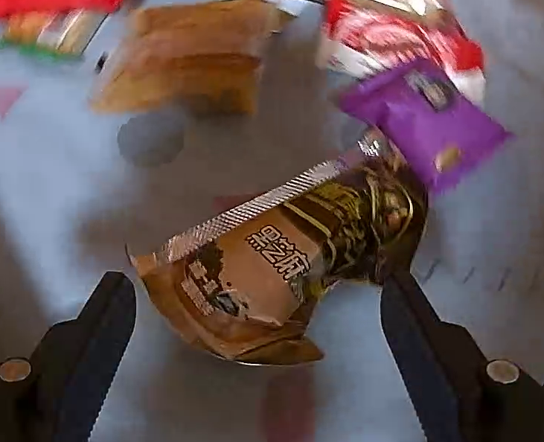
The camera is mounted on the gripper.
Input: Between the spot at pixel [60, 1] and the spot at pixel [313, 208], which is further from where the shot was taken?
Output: the spot at pixel [60, 1]
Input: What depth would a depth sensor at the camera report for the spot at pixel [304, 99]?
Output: 209 mm
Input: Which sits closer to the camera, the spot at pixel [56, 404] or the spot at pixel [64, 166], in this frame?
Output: the spot at pixel [56, 404]
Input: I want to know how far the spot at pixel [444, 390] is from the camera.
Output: 76 mm
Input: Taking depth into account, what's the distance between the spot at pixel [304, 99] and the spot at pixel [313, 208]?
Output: 80 mm
